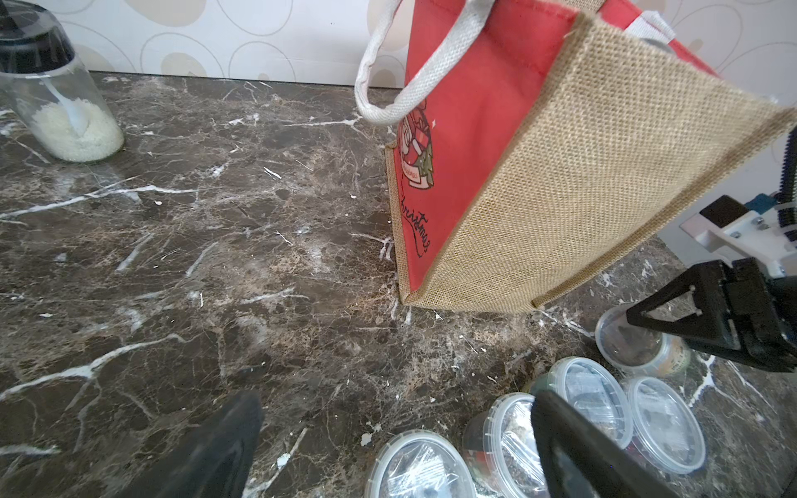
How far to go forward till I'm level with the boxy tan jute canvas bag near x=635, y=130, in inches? around 4.3 inches
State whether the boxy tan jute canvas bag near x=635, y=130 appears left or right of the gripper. right
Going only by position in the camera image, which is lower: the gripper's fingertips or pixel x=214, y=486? pixel x=214, y=486
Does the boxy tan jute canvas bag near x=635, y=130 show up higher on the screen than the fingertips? yes
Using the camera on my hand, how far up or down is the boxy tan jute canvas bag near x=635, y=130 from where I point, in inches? 2.9 inches up
